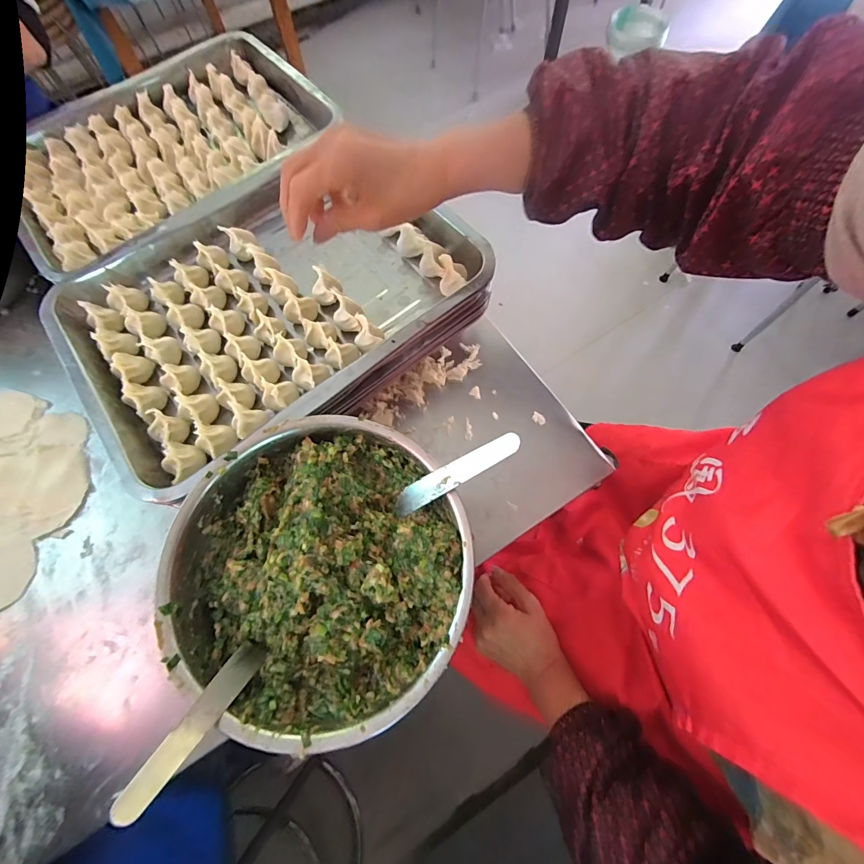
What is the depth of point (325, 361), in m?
0.40
